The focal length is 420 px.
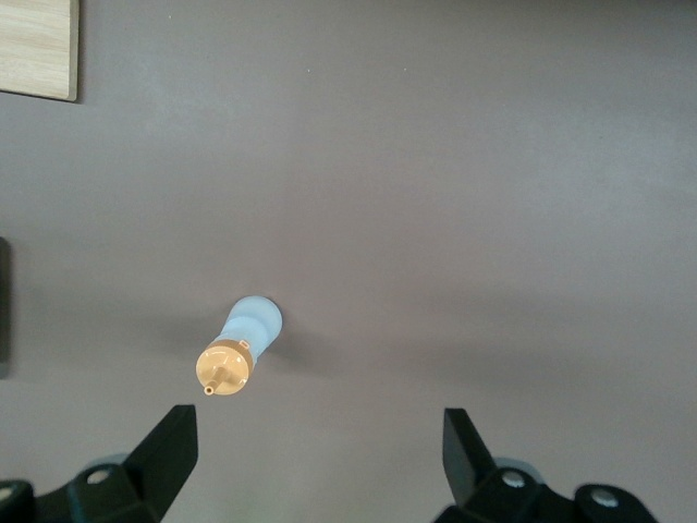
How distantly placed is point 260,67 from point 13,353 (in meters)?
0.517

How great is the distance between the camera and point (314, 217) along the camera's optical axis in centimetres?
54.8

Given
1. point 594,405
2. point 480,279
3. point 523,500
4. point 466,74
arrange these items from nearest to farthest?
point 523,500 < point 466,74 < point 480,279 < point 594,405

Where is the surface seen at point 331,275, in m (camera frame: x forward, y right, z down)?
(0.563, -0.026, 0.016)

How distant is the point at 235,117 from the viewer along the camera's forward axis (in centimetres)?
52.3

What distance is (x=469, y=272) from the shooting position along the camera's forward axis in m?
0.564

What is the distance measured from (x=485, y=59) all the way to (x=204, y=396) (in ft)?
1.906

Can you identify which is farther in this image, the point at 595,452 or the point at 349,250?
the point at 595,452

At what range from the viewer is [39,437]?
1.988 feet

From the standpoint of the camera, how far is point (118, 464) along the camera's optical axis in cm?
11.3

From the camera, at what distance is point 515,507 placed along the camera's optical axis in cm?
9.4

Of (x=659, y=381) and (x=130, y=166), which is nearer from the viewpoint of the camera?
(x=130, y=166)

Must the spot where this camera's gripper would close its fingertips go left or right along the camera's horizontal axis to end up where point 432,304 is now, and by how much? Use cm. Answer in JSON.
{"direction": "right", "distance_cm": 12.1}

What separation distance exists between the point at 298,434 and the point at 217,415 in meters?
0.120

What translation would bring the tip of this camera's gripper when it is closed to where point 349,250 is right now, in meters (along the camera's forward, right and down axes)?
(0.393, 0.008, -0.077)

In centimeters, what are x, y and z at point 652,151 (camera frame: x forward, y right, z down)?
(53.5, 38.6, -14.3)

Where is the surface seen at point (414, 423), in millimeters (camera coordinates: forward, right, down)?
(606, 91, 231)

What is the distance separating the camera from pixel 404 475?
623mm

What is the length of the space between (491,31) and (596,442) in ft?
1.929

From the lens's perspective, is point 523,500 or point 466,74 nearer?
point 523,500

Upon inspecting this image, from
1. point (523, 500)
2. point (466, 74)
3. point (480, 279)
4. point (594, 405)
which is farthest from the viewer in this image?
point (594, 405)

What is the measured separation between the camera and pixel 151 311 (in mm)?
570

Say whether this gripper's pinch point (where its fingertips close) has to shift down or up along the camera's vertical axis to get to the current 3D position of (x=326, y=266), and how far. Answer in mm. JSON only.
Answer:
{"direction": "up", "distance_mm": 56}

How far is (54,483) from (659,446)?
2.940ft

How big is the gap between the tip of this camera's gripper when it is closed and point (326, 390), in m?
0.448

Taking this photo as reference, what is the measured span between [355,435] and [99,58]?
0.597m

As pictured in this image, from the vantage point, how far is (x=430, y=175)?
53.8cm
